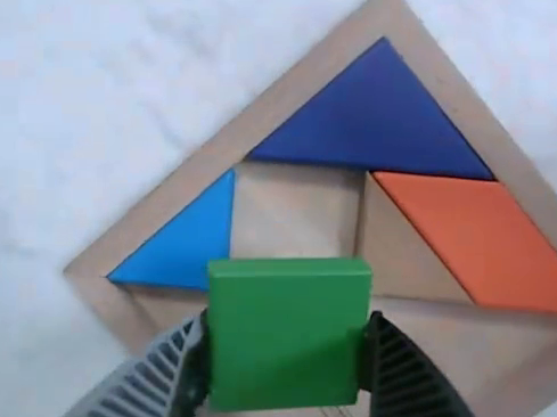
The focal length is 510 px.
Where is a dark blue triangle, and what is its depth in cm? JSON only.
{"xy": [376, 115], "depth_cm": 13.9}
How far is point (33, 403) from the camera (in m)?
0.166
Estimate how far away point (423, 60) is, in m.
0.137
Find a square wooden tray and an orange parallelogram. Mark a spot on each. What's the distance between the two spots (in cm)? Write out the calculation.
Square wooden tray: at (147, 220), depth ≈ 15.0 cm
Orange parallelogram: at (483, 242), depth ≈ 14.2 cm
Difference in the image plane ≈ 9.4 cm
Depth difference = 15.0 − 14.2 = 0.8 cm
Total distance = √(difference in the image plane² + depth difference²) = √(9.4² + 0.8²) = 9.4 cm
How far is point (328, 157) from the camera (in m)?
0.142
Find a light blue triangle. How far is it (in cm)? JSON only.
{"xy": [187, 242], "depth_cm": 14.9}
